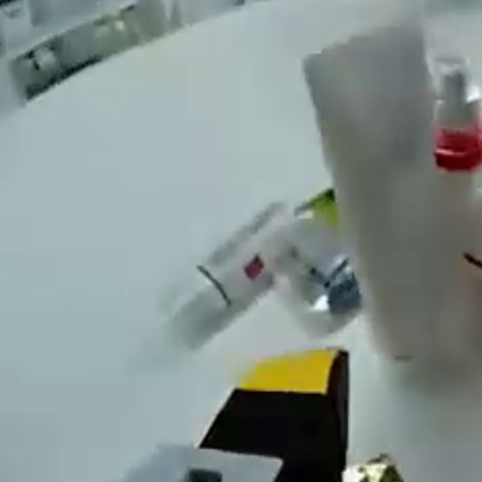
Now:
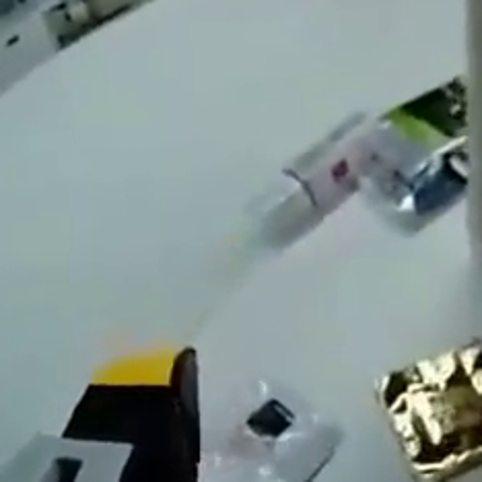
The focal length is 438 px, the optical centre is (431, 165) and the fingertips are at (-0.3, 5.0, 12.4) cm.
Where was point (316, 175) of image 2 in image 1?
[229, 273]
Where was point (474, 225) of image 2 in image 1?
[378, 339]
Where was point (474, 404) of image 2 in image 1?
out of view
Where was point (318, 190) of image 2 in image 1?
[230, 288]
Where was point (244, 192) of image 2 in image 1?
[162, 284]
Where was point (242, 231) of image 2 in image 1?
[159, 328]
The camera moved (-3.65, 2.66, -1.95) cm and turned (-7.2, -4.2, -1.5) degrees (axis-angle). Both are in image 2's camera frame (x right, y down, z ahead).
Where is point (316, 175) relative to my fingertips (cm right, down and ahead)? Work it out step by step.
Match in image 1: (229, 273)
Lens distortion: too large to triangulate
Depth ≈ 29.2 cm
Right of the camera = (x - centre x) * depth / focal length = (316 - 431) * 29.2 / 438 = -7.7 cm
Down from the camera = (y - centre y) * depth / focal length = (175 - 165) * 29.2 / 438 = 0.7 cm
Offset = (right, down, depth) - fingertips = (-7.7, 0.7, 29.2) - (-0.3, 5.0, 12.4) = (-7.4, -4.3, 16.8) cm
Would the fingertips close on that exact spot? no
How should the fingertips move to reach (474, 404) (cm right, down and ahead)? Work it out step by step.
Match in image 1: out of view, so can't triangulate
Depth ≈ 19.1 cm
Right of the camera ≈ 2.1 cm
Down from the camera ≈ 11.7 cm
Offset = (right, down, depth) - fingertips = (2.1, 11.7, 19.1) - (-0.3, 5.0, 12.4) = (2.4, 6.7, 6.7) cm
Would the fingertips close on that exact spot? no
